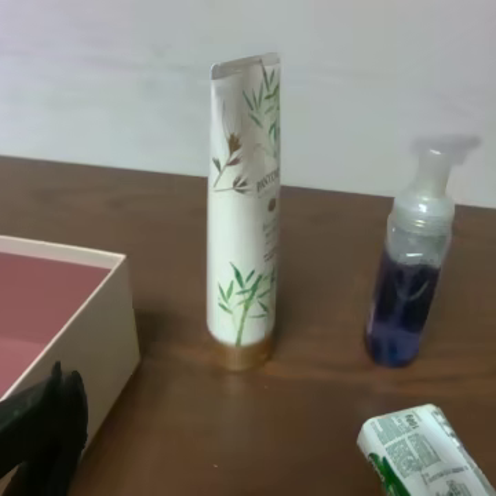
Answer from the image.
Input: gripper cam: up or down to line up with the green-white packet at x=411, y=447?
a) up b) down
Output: b)
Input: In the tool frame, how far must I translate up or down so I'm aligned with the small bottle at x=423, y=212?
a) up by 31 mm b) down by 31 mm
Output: b)
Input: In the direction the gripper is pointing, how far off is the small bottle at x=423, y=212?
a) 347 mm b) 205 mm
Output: b)
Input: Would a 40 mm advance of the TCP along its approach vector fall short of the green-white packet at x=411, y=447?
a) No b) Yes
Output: b)
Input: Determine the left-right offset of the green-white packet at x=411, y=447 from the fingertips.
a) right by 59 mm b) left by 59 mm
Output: a)
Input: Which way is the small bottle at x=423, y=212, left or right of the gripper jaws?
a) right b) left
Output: a)
